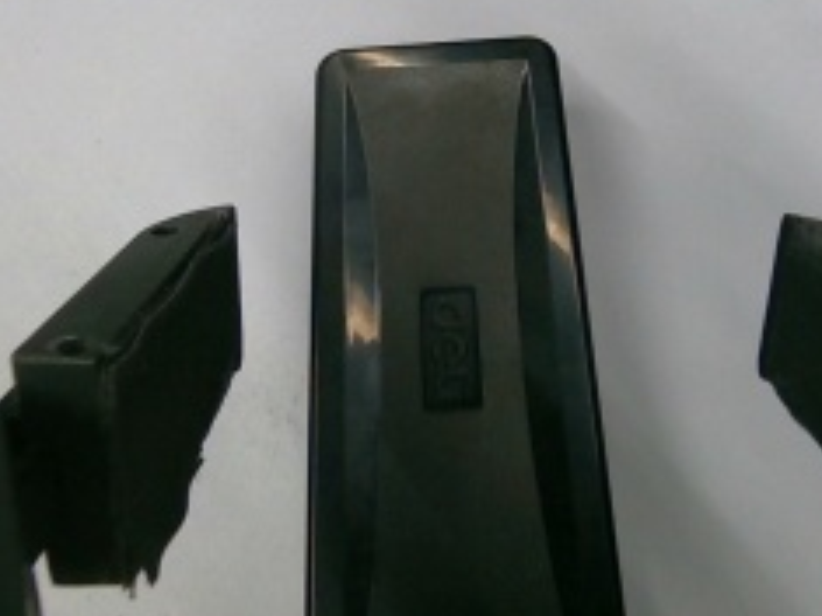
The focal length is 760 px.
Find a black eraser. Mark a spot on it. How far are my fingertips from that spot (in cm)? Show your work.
Where the fingertips would meet: at (485, 243), depth: about 11.2 cm
Black eraser: at (456, 306), depth: about 13.4 cm
Ahead = object depth - fingertip depth = 13.4 - 11.2 = 2.2 cm
Right of the fingertips: about -0.3 cm
Down from the fingertips: about 1.2 cm
Distance = sqrt(ahead^2 + right^2 + down^2) = sqrt(2.2^2 + (-0.3)^2 + 1.2^2) = 2.5 cm
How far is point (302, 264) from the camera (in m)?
0.17
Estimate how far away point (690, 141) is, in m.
0.17
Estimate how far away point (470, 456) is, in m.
0.12
